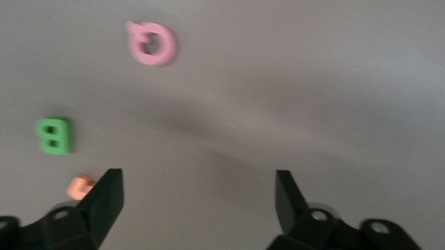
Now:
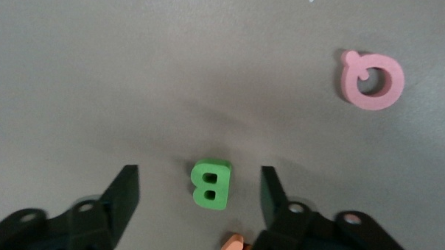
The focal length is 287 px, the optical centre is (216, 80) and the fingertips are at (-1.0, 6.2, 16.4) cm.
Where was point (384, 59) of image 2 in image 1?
[156, 26]
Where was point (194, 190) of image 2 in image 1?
[39, 140]
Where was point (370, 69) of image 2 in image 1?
[150, 34]
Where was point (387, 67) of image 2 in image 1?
[159, 32]
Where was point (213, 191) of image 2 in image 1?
[55, 140]
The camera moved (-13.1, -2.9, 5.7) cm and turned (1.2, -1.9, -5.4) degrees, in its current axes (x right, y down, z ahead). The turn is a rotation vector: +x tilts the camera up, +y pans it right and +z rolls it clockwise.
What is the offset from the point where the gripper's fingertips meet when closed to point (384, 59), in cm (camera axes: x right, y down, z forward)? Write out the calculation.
Match in image 1: (156, 26)
Lens distortion: small
Corrected for the turn = (156, 26) rotated by (-1.2, 1.9, 5.4) degrees = (171, 28)
Shift in x = 171 - 384 = -213 px
Pixels from centre = 171 - 216 = -45 px
Depth = (focal length × move right - pixels from centre × move ahead) / shift = (287 × (-13.1) - (-45) × 5.7) / (-213) = (-3759.7 - (-256.5)) / (-213) = -3503.2 / (-213) = 16.4 cm
Right of the camera = (x - centre x) × depth / focal length = (384 - 216) × 16.4 / 287 = 9.6 cm
Down from the camera = (y - centre y) × depth / focal length = (59 - 80) × 16.4 / 287 = -1.2 cm
From the fingertips = (right, down, depth) - fingertips = (9.6, -1.2, 16.4) - (-1.0, 6.2, 16.4) = (10.6, -7.4, 0.0) cm
Between the fingers? no
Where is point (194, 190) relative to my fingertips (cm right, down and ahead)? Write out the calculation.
Match in image 1: (39, 140)
Lens distortion: small
Corrected for the turn = (39, 140) rotated by (-1.2, 1.9, 5.4) degrees = (46, 129)
Shift in x = 46 - 194 = -148 px
Pixels from centre = 46 - 216 = -170 px
Depth = (focal length × move right - pixels from centre × move ahead) / shift = (287 × (-13.1) - (-170) × 5.7) / (-148) = (-3759.7 - (-969)) / (-148) = -2790.7 / (-148) = 18.9 cm
Right of the camera = (x - centre x) × depth / focal length = (194 - 216) × 18.9 / 287 = -1.4 cm
Down from the camera = (y - centre y) × depth / focal length = (190 - 80) × 18.9 / 287 = 7.2 cm
From the fingertips = (right, down, depth) - fingertips = (-1.4, 7.2, 18.9) - (-1.0, 6.2, 16.4) = (-0.4, 1.0, 2.5) cm
Between the fingers? no
